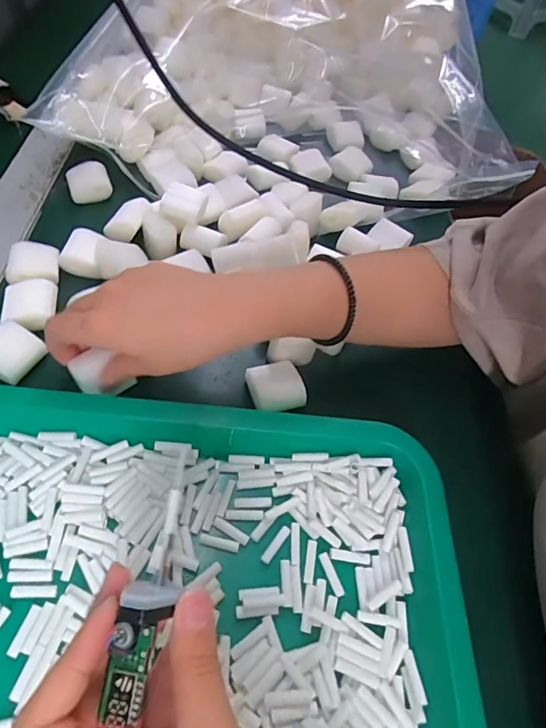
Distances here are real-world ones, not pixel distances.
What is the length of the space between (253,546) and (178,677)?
11.5 cm

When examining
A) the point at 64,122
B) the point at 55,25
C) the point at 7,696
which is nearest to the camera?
the point at 7,696

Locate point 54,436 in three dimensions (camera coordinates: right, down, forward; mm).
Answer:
(-134, 44, 284)

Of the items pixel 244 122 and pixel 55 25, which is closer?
pixel 244 122

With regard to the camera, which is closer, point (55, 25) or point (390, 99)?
point (390, 99)

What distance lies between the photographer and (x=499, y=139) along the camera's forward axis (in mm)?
439

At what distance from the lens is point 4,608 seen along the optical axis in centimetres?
24.5

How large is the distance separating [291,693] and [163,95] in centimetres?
47.0

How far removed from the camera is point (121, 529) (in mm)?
267

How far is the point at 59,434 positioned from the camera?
285 mm

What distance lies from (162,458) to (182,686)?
0.140 meters

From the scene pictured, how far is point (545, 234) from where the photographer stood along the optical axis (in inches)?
10.31

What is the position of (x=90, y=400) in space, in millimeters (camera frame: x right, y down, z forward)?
(-112, 21, 282)

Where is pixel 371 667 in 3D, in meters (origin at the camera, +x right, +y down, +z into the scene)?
(0.048, 0.151, 0.253)

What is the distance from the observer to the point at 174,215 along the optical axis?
37.4 centimetres

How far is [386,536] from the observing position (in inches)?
11.24

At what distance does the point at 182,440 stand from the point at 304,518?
86 mm

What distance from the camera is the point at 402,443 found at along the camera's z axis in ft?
0.960

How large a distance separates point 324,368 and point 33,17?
4.703ft

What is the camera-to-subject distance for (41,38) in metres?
1.221

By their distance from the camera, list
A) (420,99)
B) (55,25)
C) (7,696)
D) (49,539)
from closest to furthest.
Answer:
(7,696) < (49,539) < (420,99) < (55,25)

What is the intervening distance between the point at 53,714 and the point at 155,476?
13.2 centimetres

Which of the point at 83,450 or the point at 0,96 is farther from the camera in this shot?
the point at 0,96
